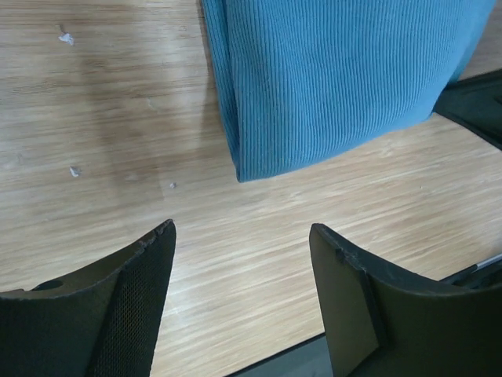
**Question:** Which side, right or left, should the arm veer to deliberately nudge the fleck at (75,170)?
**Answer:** Left.

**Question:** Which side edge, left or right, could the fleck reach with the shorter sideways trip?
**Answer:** Left.

